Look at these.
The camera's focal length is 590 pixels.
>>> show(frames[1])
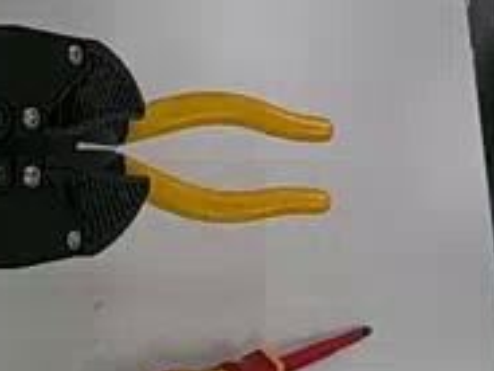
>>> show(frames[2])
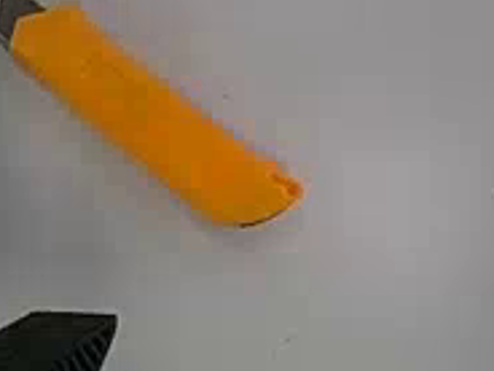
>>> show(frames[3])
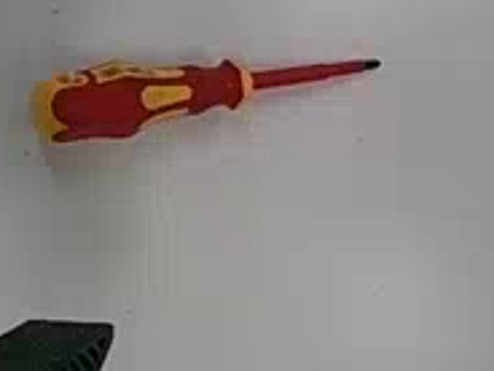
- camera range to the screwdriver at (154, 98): 10 inches
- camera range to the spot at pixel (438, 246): 15 inches
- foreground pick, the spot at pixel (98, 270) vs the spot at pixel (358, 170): The spot at pixel (98, 270)
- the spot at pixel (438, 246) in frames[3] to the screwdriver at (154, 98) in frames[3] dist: 8 inches
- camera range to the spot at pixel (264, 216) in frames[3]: 13 inches
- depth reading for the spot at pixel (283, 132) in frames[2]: 11 inches
